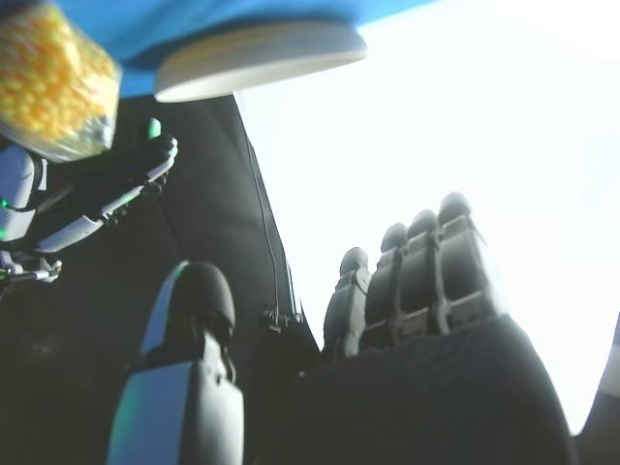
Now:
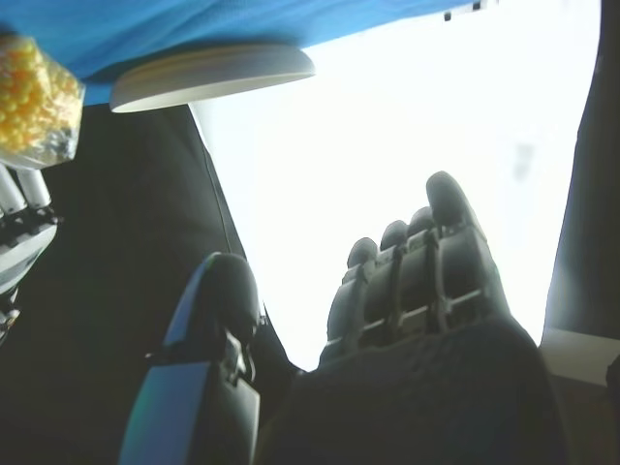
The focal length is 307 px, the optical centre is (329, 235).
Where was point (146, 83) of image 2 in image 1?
[189, 69]
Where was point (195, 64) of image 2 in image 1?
[239, 46]
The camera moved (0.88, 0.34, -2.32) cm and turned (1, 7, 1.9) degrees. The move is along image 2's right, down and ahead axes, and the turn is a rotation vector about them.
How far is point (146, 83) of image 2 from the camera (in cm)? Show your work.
In image 1: (189, 69)
Lens distortion: too large to triangulate
Estimated depth: about 22.3 cm
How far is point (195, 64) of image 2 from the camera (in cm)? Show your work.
In image 1: (239, 46)
Lens distortion: small
Without the rotation = (239, 46) rotated by (-1, -7, -1.9) degrees = (191, 49)
Shift in y = 49 - 64 = -15 px
Pixels from centre = 49 - 235 = -186 px
Depth = (focal length * move down - pixels from centre * move ahead) / shift = (307 * 0.34 - (-186) * (-2.32)) / (-15) = (104.38 - 431.52) / (-15) = -327.14 / (-15) = 21.8 cm
